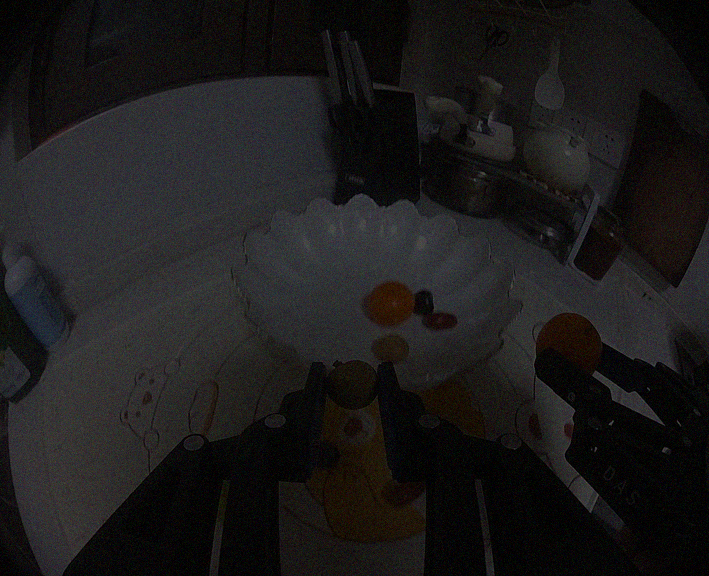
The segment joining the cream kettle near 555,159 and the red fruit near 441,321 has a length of 43.7 cm.
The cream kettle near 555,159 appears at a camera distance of 36.3 cm.
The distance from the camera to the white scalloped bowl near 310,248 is 33.5 cm.
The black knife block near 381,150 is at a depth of 37.4 cm.
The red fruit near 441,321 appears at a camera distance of 26.3 cm.
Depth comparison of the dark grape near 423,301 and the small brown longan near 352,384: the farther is the dark grape.
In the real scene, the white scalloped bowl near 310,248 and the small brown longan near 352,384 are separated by 25.3 cm, point to point.
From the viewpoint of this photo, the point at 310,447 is 6.8 cm away.
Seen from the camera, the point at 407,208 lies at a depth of 35.5 cm.
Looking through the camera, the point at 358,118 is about 33.7 cm away.
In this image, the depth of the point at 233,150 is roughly 33.3 cm.
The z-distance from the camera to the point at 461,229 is 47.7 cm.
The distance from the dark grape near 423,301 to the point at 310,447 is 22.6 cm.
